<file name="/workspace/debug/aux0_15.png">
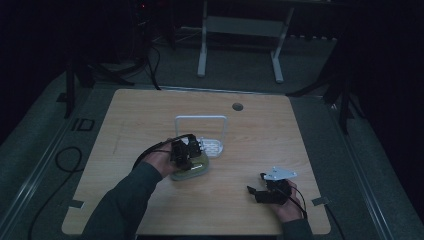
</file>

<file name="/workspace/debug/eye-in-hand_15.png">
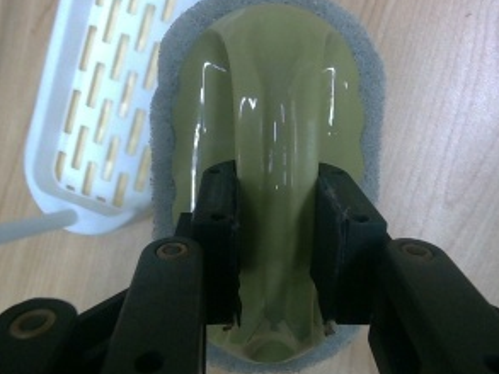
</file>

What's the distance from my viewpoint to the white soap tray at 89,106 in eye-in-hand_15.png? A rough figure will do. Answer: Approximately 0.18 meters
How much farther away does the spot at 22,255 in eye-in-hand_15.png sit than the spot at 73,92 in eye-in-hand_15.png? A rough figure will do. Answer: Approximately 0.03 meters
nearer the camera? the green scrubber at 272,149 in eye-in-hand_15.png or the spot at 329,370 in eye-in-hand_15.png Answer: The green scrubber at 272,149 in eye-in-hand_15.png
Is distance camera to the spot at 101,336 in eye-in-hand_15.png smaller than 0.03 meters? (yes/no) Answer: No
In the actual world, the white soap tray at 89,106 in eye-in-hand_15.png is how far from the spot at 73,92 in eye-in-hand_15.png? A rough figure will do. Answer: Approximately 0.01 meters
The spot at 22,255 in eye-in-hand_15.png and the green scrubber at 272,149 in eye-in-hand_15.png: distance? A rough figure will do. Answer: Approximately 0.19 meters
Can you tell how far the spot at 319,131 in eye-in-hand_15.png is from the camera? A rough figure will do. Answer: Approximately 0.10 meters
